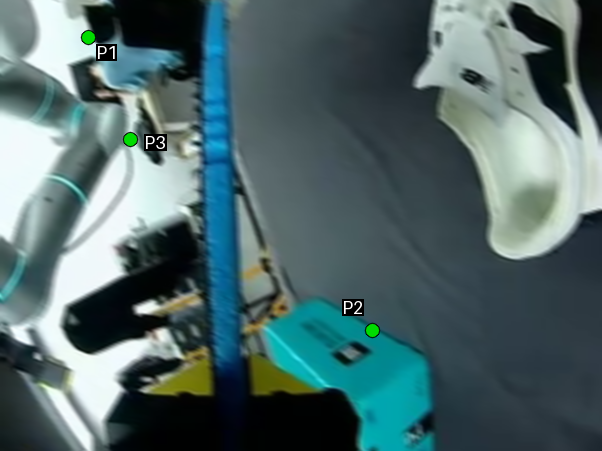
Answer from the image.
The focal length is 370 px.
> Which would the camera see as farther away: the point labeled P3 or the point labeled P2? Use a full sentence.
Of the point labeled P3 and the point labeled P2, the more remote from the camera is the point labeled P3.
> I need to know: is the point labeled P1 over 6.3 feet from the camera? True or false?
True
